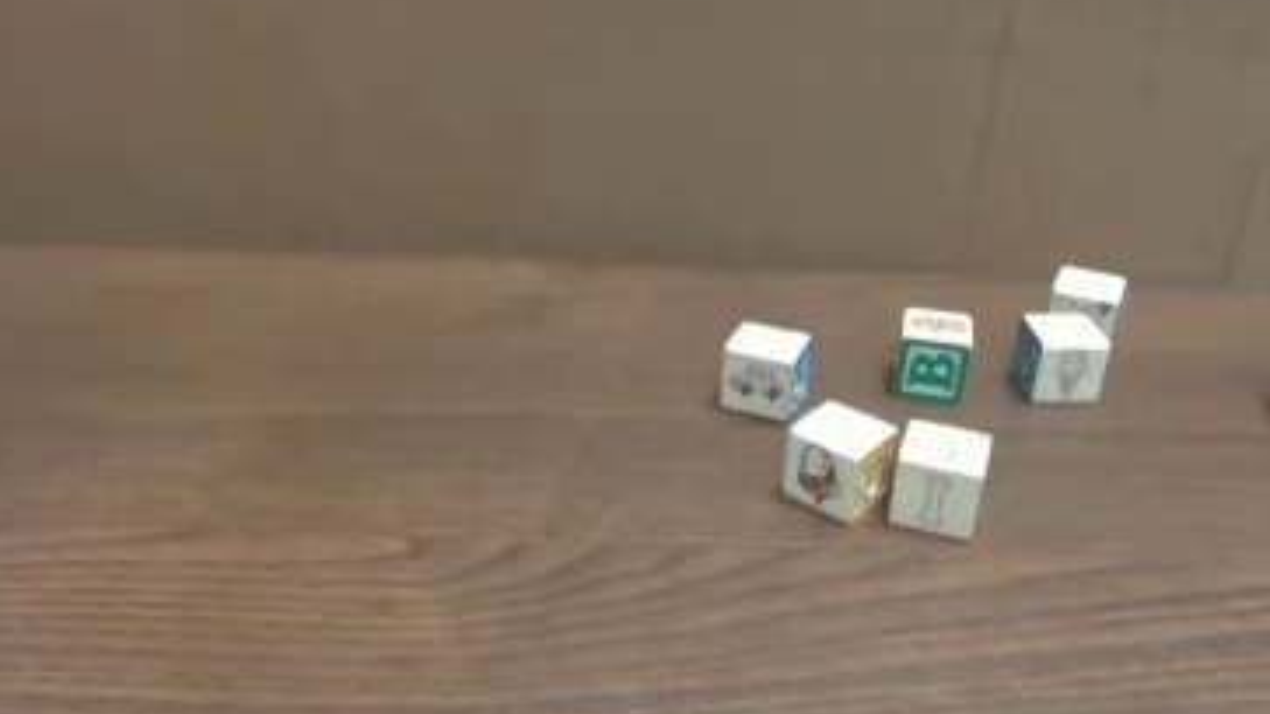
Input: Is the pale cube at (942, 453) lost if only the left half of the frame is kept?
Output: Yes.
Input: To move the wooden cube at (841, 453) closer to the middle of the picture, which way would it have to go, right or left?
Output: Left.
